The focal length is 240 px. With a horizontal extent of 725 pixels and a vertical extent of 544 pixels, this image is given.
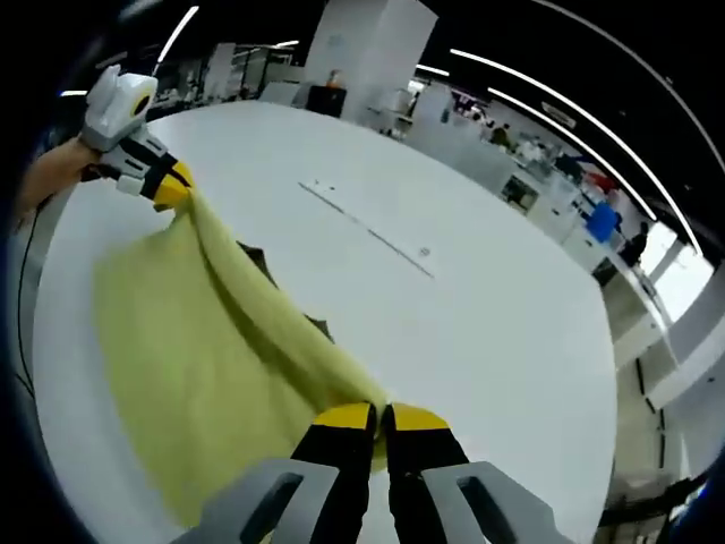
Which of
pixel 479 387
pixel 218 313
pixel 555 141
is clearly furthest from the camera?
pixel 555 141

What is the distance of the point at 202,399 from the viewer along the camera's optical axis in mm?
120

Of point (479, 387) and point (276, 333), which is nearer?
point (276, 333)

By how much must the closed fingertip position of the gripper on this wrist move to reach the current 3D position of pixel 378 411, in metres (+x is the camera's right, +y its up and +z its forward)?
(-0.009, -0.004, -0.020)

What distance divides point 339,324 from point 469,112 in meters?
5.31

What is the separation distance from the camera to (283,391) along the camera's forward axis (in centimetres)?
14.2

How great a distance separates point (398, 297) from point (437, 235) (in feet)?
0.55

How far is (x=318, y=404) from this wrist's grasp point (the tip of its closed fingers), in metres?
0.05

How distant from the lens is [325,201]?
0.36 meters

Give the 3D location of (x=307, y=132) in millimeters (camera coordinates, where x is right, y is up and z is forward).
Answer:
(-206, 491, 609)

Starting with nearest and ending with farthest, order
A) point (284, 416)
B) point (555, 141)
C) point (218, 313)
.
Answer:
point (284, 416), point (218, 313), point (555, 141)

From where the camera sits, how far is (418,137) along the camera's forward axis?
821 millimetres

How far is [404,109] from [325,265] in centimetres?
255.0

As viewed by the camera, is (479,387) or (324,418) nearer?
(324,418)

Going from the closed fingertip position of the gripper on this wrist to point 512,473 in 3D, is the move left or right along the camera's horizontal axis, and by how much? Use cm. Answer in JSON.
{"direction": "right", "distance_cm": 11.9}

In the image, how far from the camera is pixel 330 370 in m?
0.13

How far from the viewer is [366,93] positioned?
80.01 inches

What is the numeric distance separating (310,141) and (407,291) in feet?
1.76

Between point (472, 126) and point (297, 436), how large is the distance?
2.43 metres

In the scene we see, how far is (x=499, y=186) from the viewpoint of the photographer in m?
0.74

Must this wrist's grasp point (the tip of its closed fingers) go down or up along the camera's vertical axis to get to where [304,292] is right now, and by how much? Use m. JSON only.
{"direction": "up", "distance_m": 0.053}

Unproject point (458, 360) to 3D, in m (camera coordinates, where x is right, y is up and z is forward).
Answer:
(0.085, -0.071, 0.227)

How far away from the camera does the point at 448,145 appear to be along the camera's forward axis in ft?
2.59

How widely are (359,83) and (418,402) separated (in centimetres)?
294.6

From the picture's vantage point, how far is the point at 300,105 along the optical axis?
2.03 meters

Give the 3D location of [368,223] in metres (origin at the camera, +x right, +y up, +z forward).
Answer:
(-0.008, 0.096, 0.339)

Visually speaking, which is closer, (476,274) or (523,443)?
(523,443)
